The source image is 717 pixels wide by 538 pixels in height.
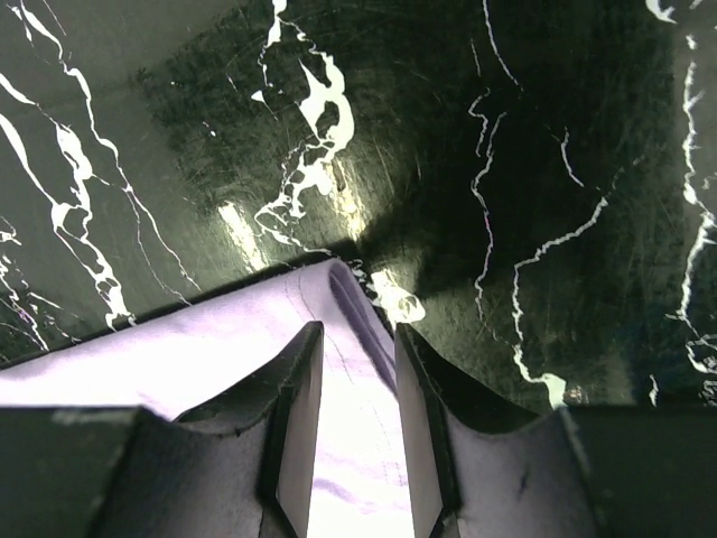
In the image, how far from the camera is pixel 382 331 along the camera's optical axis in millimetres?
168

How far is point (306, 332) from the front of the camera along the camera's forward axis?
0.131 meters

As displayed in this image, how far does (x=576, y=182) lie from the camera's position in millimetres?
122

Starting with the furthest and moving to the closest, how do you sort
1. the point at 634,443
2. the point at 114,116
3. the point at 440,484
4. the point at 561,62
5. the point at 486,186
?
1. the point at 114,116
2. the point at 486,186
3. the point at 561,62
4. the point at 440,484
5. the point at 634,443

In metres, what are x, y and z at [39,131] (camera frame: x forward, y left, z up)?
(0.166, 0.124, 0.054)

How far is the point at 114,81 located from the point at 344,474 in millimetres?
201

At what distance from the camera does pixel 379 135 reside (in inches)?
5.14

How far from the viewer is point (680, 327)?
136mm

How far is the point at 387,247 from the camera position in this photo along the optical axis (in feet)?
0.492

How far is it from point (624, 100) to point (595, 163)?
0.054 ft

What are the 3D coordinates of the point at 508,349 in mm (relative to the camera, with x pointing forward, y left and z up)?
(158, -52, -27)

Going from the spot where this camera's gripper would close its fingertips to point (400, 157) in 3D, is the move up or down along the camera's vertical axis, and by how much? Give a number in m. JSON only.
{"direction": "up", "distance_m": 0.054}

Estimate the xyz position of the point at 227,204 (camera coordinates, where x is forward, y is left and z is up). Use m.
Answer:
(0.159, 0.049, 0.025)

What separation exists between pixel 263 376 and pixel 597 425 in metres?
0.074

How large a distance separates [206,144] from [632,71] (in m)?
0.126

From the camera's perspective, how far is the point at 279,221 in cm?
15.7

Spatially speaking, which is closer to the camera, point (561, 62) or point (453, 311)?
point (561, 62)

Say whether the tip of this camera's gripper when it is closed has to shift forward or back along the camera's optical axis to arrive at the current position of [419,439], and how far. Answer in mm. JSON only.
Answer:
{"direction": "back", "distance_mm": 64}

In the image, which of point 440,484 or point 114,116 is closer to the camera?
point 440,484

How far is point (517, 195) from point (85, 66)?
0.147 m

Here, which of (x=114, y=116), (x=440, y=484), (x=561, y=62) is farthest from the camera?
(x=114, y=116)

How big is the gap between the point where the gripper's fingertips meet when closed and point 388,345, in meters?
0.026

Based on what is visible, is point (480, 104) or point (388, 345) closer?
point (480, 104)

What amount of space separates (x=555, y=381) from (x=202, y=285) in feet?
0.474

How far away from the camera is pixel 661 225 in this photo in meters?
0.122

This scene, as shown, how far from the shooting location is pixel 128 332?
210mm

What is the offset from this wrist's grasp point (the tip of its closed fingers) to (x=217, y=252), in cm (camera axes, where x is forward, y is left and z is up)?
(2.3, 5.5, 2.8)
